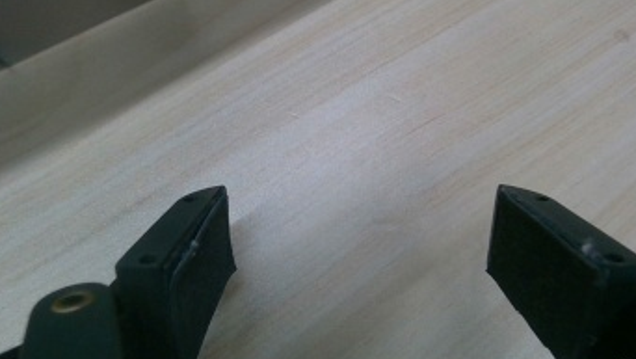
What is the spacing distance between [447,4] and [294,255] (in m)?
0.111

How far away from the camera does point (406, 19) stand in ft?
0.489

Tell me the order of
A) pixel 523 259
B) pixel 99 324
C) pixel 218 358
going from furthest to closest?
pixel 218 358 > pixel 523 259 > pixel 99 324

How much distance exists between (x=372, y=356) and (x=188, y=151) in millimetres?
81

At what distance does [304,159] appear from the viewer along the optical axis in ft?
0.418

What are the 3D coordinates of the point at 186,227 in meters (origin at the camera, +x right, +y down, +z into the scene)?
(-0.024, 0.009, 0.076)

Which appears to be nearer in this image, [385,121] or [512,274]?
[512,274]

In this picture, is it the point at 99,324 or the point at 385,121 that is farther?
the point at 385,121

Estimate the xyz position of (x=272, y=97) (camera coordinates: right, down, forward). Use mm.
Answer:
(-15, -27, 132)

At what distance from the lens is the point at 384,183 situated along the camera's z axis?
0.420ft

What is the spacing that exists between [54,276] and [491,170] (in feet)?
0.442

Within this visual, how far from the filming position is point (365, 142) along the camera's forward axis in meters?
0.132

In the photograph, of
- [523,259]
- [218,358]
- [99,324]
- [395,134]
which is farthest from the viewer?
[395,134]

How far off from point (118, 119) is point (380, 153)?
0.270 feet

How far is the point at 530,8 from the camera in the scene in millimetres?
158

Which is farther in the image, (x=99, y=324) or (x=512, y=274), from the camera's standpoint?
(x=512, y=274)

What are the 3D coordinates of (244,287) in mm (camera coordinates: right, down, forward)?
(-21, 30, 114)

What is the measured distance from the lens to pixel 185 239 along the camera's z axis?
7.4cm

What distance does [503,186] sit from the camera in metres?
0.091

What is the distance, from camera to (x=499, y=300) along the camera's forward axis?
0.396ft

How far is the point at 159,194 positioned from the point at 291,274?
4.5cm

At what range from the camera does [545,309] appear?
76 mm

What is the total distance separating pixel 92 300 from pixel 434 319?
3.57 inches
